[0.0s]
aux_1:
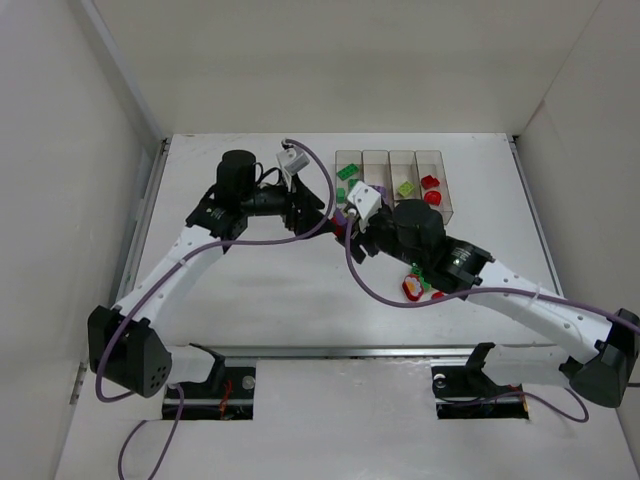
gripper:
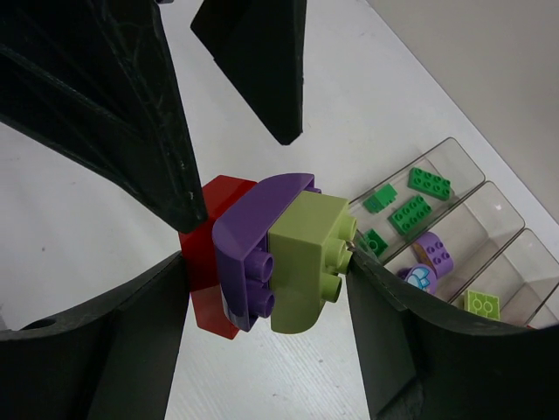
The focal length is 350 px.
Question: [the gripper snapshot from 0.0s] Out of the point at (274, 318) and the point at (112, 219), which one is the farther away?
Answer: the point at (112, 219)

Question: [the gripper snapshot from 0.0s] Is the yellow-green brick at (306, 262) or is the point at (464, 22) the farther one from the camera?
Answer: the point at (464, 22)

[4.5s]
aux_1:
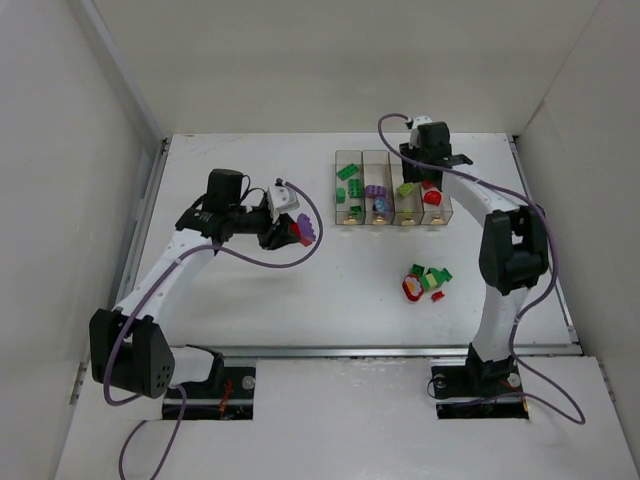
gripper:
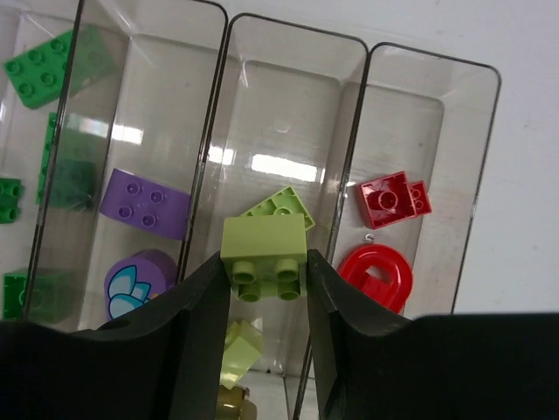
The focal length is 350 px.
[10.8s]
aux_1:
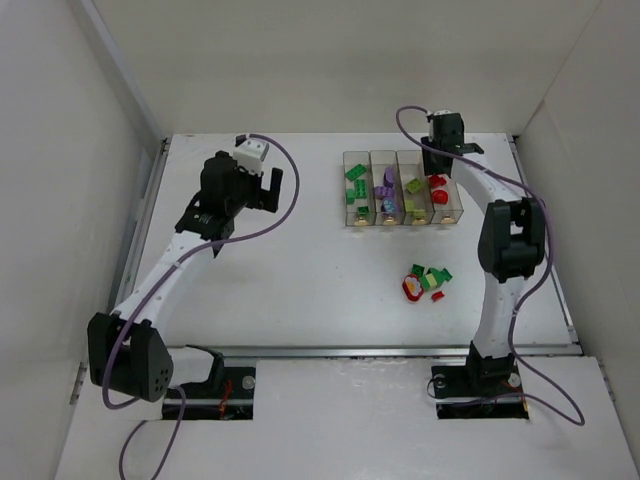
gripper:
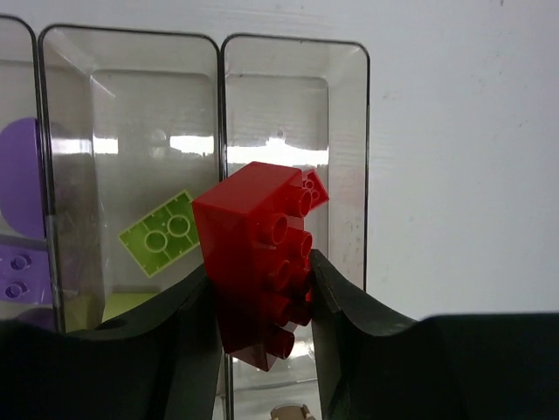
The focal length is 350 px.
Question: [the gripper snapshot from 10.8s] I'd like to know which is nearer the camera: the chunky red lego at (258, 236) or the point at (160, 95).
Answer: the chunky red lego at (258, 236)

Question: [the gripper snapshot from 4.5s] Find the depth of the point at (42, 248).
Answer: 19cm

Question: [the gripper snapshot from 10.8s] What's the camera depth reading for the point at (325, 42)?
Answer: 24cm

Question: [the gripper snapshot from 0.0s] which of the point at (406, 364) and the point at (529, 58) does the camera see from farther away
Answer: the point at (529, 58)

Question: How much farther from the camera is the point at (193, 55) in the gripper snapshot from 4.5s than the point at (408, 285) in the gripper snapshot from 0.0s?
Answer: 14cm

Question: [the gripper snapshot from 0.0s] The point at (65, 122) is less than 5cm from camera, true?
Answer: no

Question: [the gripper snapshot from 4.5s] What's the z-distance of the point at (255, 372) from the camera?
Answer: 25cm

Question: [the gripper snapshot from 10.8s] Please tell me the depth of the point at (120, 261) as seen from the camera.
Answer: 22cm

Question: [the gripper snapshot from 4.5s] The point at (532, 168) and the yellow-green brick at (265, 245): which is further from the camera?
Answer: the point at (532, 168)

